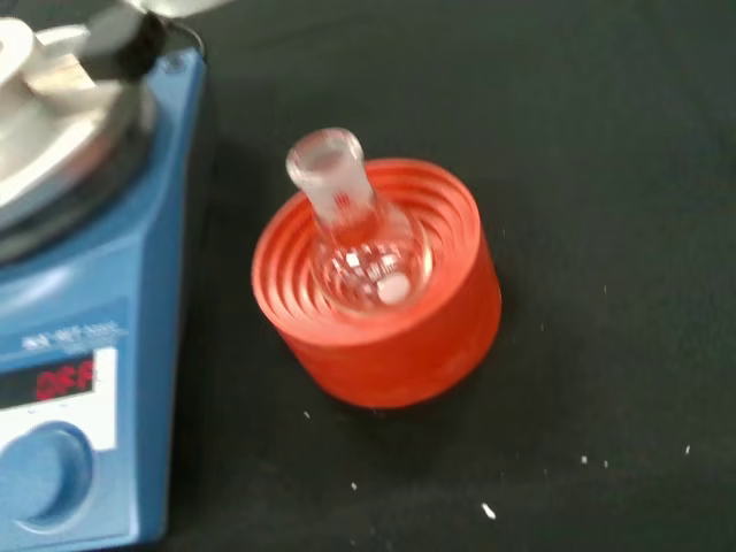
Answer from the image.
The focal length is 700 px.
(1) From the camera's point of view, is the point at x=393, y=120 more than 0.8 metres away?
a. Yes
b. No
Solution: b.
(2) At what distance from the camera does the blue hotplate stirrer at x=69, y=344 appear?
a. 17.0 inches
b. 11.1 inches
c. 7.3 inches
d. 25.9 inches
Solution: b.
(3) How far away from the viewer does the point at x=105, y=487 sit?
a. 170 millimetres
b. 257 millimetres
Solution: b.
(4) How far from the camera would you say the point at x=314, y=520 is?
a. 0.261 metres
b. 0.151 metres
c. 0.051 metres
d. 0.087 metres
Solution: a.
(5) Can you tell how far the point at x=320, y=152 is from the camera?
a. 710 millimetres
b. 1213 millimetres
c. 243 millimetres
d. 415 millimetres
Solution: c.
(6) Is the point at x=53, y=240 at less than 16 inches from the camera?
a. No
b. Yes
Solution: b.
